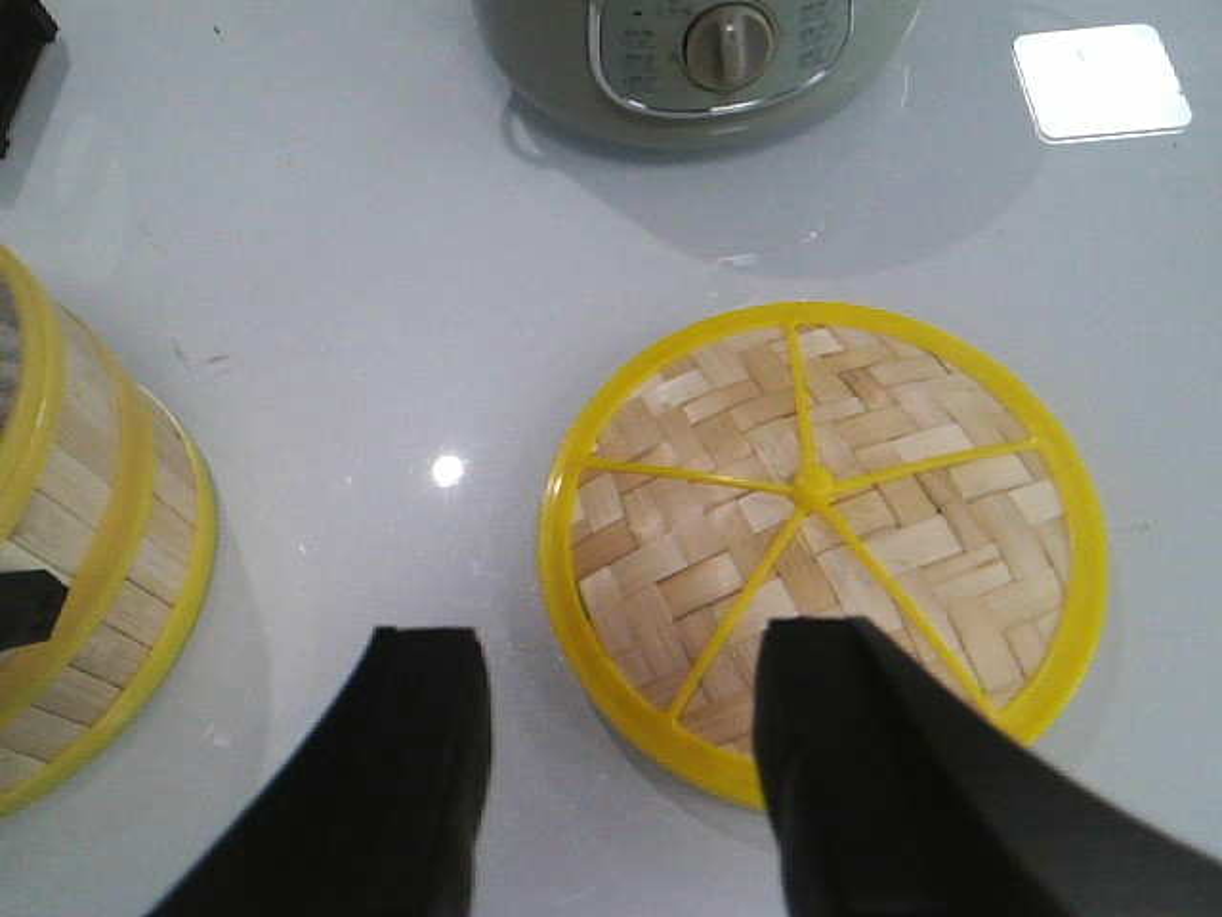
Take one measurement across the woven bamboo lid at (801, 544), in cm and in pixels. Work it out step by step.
True size: about 22.0 cm
Opposite edges: (548, 604), (1088, 478)
Apparent size = sqrt((1088 - 548)^2 + (604 - 478)^2) = 555 px
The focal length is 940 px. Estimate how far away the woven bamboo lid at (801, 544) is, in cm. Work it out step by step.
Depth = focal length * true size / apparent size = 940 * 22.0 / 555 = 37.3 cm
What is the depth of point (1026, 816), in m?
0.070
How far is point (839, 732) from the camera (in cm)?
8.8
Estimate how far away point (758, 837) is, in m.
0.344
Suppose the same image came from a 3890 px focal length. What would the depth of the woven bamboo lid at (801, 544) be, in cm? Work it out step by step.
Depth = focal length * true size / apparent size = 3890 * 22.0 / 555 = 154.2 cm
